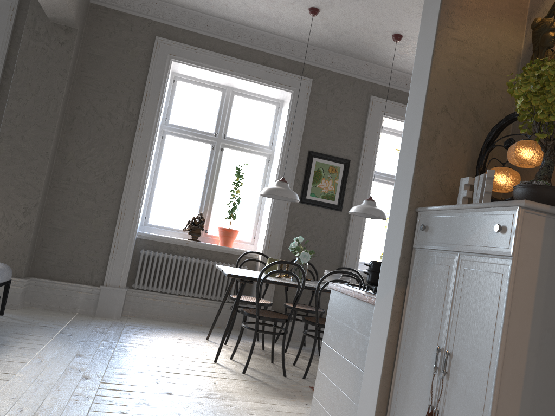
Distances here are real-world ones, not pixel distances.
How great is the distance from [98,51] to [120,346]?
301cm

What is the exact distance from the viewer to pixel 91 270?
4.87m

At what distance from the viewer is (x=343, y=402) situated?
2471 millimetres

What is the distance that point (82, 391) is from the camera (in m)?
2.75

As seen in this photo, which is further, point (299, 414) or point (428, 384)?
point (299, 414)

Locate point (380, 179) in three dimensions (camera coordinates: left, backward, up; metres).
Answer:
(-1.06, -6.16, 0.37)

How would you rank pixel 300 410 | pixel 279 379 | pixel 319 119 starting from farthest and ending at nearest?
pixel 319 119 > pixel 279 379 > pixel 300 410

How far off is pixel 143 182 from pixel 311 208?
186 centimetres

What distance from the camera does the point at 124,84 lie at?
16.5 feet

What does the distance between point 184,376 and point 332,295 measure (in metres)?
1.30

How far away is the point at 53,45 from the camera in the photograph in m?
4.66

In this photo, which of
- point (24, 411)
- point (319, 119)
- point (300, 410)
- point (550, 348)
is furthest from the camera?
point (319, 119)

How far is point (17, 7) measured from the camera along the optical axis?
476cm

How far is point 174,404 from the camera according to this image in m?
2.81

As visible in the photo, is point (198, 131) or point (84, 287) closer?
point (84, 287)

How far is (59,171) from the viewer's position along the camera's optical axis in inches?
190

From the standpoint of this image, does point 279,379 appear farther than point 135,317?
No

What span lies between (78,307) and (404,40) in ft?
14.0

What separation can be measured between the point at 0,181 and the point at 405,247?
13.4ft

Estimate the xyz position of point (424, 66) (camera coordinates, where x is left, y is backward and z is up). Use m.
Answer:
(-0.58, -2.21, 0.65)

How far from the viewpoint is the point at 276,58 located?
546 centimetres

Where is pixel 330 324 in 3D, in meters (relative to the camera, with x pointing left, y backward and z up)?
(-0.19, -2.85, -0.69)

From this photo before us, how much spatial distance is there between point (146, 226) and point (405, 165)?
154 inches
